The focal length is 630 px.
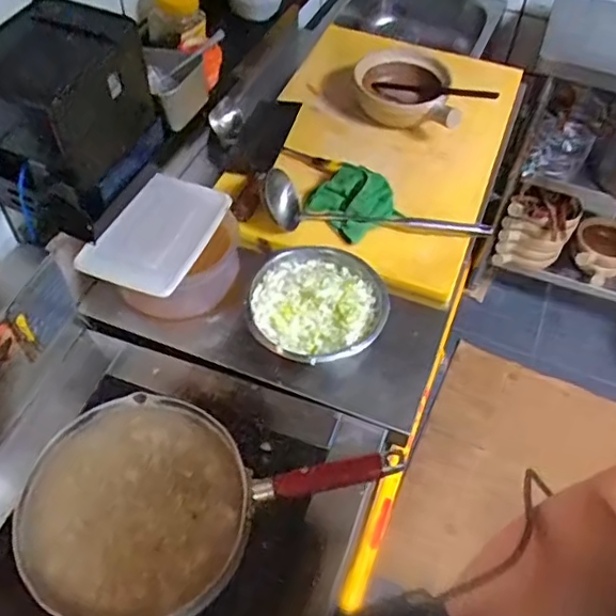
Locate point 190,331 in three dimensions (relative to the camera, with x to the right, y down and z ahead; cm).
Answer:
(-16.5, 3.3, 89.2)

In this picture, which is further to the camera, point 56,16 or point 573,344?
point 573,344

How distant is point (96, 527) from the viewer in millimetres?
614

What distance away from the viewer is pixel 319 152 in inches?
44.52

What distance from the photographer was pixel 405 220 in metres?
0.927

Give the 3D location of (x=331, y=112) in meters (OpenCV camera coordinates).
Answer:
(0.040, -0.336, 1.081)

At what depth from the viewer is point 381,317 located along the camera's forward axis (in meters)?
0.795

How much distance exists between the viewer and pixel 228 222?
2.966 ft

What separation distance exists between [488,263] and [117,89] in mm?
1233

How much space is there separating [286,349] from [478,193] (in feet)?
1.841

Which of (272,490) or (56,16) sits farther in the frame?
(56,16)

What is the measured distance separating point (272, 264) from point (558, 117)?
32.24 inches

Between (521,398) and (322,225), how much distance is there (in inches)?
36.18

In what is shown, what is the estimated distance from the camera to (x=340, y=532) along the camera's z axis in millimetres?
696

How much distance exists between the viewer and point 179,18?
0.832 metres

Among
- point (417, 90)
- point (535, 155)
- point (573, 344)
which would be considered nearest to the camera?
point (417, 90)

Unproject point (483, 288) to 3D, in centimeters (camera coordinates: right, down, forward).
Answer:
(49.5, -5.4, 177.4)

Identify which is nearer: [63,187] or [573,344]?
[63,187]

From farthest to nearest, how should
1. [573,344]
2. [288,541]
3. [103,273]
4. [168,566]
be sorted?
[573,344], [103,273], [288,541], [168,566]

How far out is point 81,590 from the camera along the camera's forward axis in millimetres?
567

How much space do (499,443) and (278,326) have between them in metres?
0.931

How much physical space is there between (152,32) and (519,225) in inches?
40.05

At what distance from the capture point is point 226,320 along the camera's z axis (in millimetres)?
901
